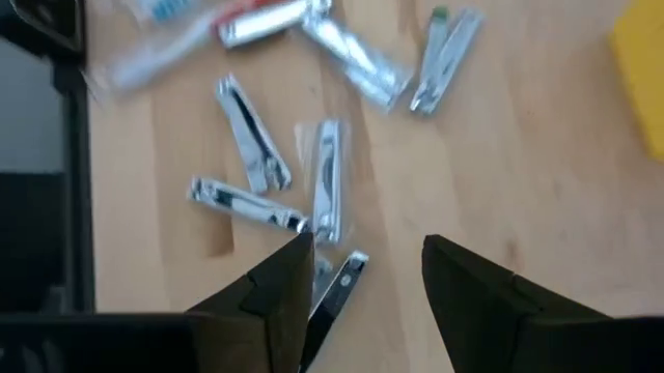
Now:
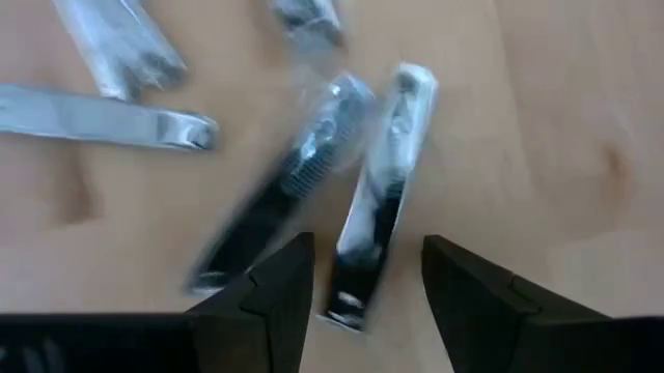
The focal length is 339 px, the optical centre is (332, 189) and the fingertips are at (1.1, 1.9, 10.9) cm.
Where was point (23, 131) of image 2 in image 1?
[209, 205]
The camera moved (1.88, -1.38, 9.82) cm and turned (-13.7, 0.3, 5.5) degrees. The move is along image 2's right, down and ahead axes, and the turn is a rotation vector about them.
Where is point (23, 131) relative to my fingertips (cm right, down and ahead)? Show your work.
Match in image 1: (209, 205)
Lens distortion: small
Without the rotation = (209, 205) rotated by (13.7, -0.3, -5.5) degrees = (204, 135)
Shift in x = 204 - 23 = 181 px
Pixels from centre = 204 - 332 = -128 px
Depth = (focal length · move right - pixels from centre · move ahead) / shift = (339 · 1.88 - (-128) · 9.82) / 181 = (637.32 - (-1256.96)) / 181 = 1894.28 / 181 = 10.5 cm
Right of the camera = (x - centre x) · depth / focal length = (23 - 332) · 10.5 / 339 = -9.6 cm
Down from the camera = (y - centre y) · depth / focal length = (131 - 189) · 10.5 / 339 = -1.8 cm
From the fingertips = (right, down, depth) - fingertips = (-9.6, -1.8, 10.5) - (1.1, 1.9, 10.9) = (-10.7, -3.7, -0.4) cm
Would the fingertips close on that exact spot? no
